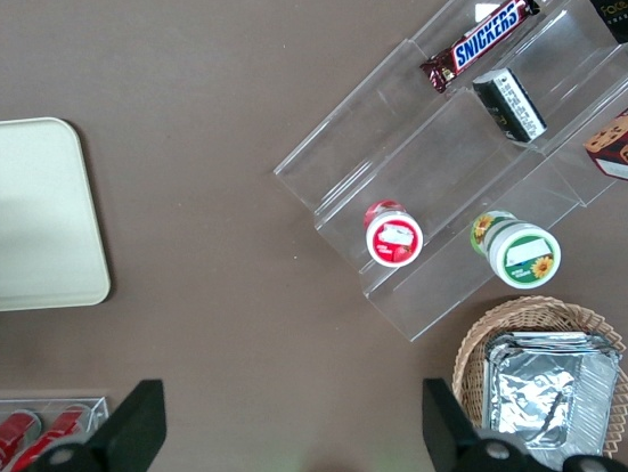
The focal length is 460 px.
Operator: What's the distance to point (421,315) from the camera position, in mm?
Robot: About 597 millimeters
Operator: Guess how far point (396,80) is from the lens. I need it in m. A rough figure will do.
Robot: About 0.55 meters
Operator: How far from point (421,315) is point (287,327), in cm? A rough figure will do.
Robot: About 19 centimeters
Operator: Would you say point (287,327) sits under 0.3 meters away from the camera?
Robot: No
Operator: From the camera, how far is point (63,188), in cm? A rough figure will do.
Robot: About 61 centimeters
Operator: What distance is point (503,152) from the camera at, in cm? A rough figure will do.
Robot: About 57 centimeters
